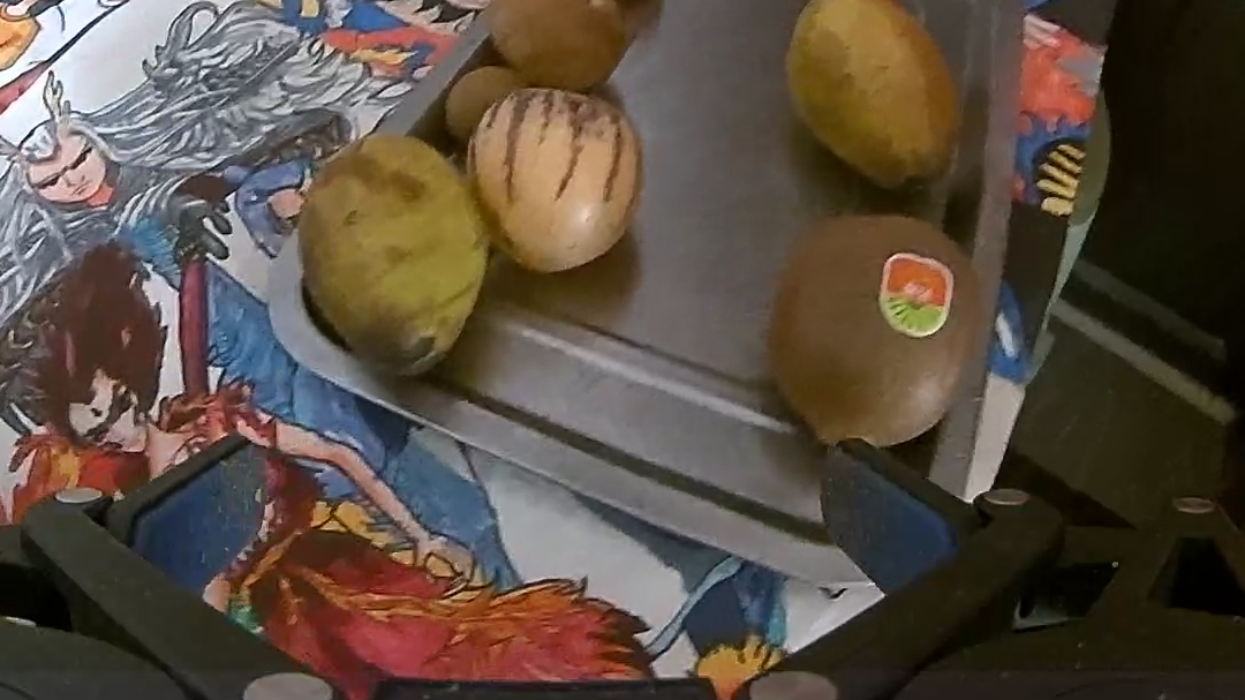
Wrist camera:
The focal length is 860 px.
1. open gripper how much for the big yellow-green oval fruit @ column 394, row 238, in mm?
About 55 mm.
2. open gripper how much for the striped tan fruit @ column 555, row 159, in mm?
About 48 mm.
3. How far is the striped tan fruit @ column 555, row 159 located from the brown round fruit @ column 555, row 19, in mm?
Just about 77 mm.
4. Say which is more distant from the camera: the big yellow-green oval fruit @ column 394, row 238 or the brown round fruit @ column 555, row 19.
That's the brown round fruit.
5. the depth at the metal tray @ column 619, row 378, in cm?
The metal tray @ column 619, row 378 sits about 24 cm away.
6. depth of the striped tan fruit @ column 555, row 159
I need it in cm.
Estimated at 23 cm.
